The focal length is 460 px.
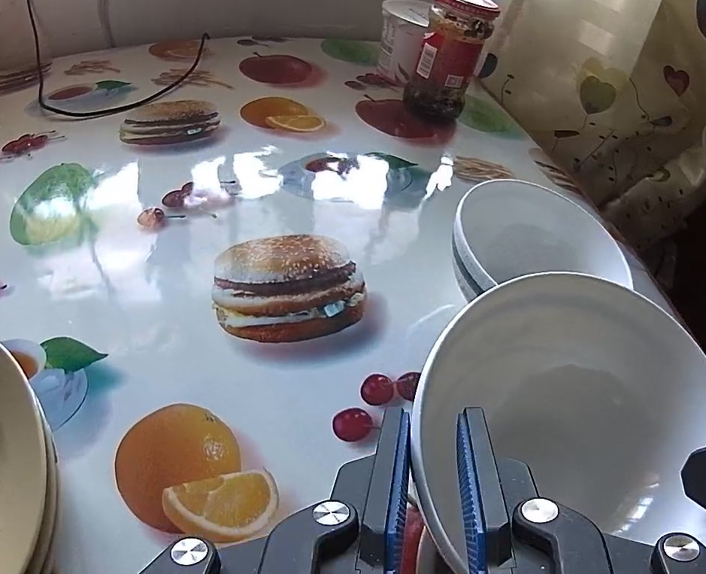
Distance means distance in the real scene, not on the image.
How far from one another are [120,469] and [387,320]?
17.3 cm

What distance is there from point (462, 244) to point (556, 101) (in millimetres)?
440

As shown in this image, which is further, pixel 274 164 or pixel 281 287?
pixel 274 164

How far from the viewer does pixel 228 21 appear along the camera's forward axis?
0.52m

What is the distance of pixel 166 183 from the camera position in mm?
324

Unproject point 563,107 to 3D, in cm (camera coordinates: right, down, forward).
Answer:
(27.1, -24.4, 53.5)

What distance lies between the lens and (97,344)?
23.2 cm

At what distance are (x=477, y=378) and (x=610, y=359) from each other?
1.96 inches

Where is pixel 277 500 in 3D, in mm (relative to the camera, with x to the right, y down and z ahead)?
(-38, 98, 198)

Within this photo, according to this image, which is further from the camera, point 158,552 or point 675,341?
point 158,552

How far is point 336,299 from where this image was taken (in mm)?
280

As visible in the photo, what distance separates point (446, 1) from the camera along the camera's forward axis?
0.36 metres

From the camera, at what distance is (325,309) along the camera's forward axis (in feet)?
0.90

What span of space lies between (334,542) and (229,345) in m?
0.19

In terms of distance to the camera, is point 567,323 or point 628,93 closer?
point 567,323

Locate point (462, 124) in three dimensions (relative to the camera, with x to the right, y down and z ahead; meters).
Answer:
(0.112, -0.175, 0.463)

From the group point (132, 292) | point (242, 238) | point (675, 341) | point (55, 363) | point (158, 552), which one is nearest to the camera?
point (675, 341)

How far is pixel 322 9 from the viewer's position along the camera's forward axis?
545 mm

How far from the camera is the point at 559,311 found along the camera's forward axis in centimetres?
13.7

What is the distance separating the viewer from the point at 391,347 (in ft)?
0.87

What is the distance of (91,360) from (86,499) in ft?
0.25

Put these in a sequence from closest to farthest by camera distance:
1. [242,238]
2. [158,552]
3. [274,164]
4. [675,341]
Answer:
[675,341]
[158,552]
[242,238]
[274,164]

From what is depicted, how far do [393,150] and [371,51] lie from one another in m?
0.25
